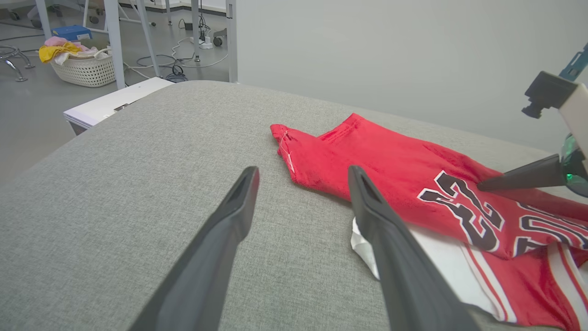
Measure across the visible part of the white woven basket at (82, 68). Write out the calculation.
True size ≈ 13.1 cm
Opposite edges: (80, 57), (87, 86)
Apparent size = √((87 − 80)² + (86 − 57)²) = 30 px
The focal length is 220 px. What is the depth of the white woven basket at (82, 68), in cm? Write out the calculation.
Distance from the camera = focal length × true size / apparent size = 220 × 13.1 / 30 = 96.1 cm
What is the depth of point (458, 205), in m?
0.212
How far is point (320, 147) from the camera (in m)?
0.252
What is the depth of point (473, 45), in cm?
50.0
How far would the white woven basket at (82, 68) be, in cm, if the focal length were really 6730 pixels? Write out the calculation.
Distance from the camera = focal length × true size / apparent size = 6730 × 13.1 / 30 = 2938.8 cm
